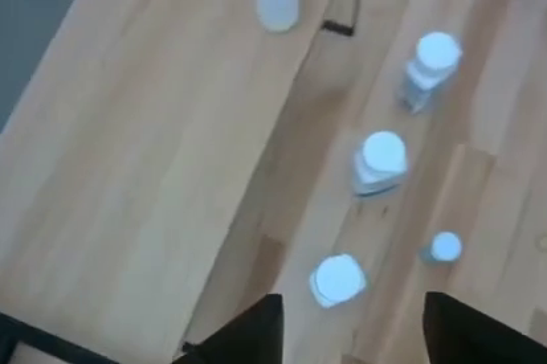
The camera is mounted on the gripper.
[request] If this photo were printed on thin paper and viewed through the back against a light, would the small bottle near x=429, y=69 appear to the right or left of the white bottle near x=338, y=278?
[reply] left
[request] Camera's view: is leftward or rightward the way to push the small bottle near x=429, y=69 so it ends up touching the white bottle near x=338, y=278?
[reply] leftward
